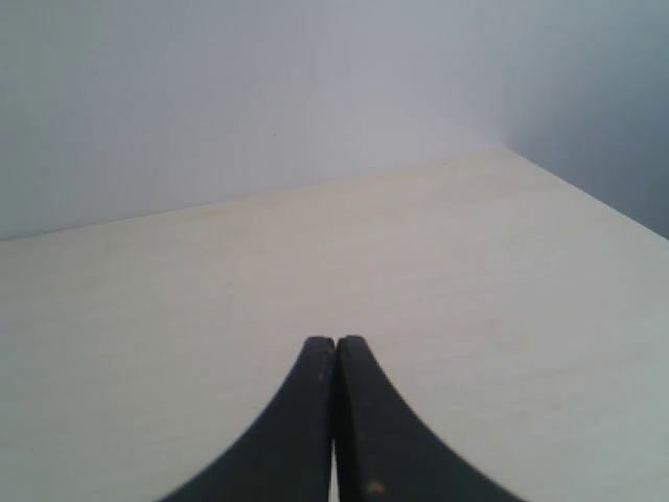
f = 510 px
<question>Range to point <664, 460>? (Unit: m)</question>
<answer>0.308m</answer>
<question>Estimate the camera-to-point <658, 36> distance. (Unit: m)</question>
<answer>0.696m</answer>
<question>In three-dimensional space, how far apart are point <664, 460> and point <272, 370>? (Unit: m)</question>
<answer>0.261m</answer>
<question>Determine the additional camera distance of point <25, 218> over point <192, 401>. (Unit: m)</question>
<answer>0.261m</answer>
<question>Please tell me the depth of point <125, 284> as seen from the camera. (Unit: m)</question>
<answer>0.522m</answer>
